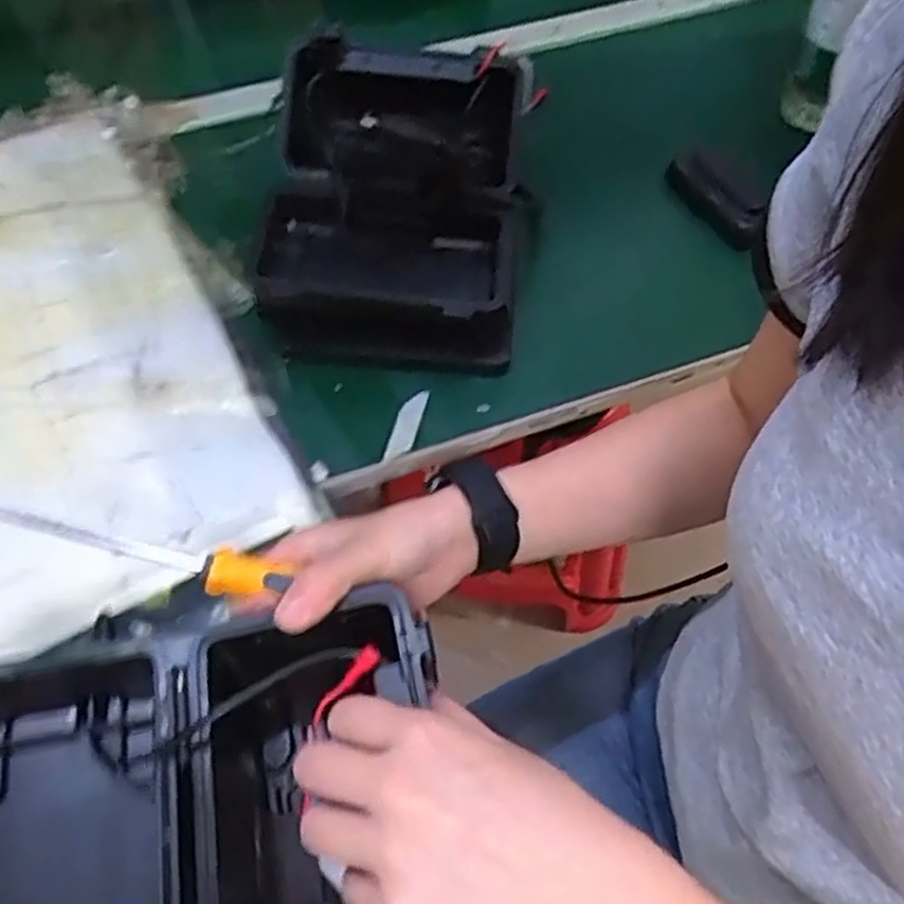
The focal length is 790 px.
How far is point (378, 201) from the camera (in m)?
0.490
